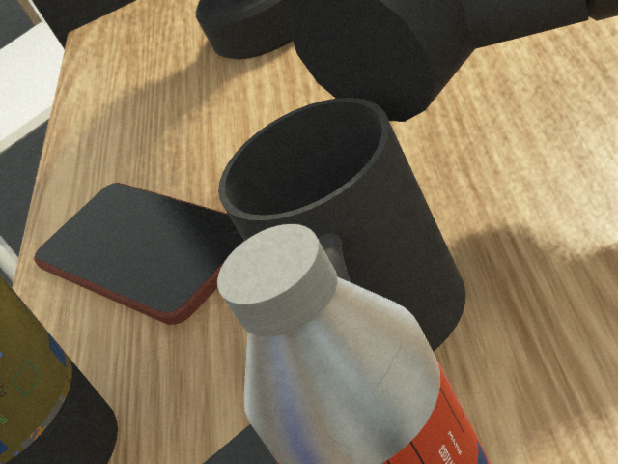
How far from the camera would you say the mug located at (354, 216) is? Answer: Roughly 39 centimetres.
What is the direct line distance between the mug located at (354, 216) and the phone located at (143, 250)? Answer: Roughly 22 centimetres.
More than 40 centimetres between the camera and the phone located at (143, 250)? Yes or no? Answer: Yes.
